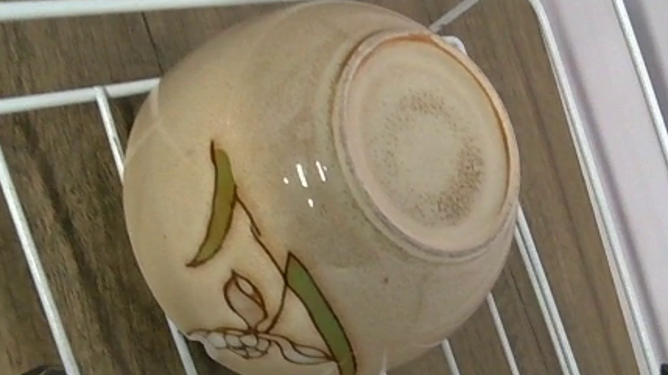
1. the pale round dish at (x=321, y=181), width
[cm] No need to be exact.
11 centimetres
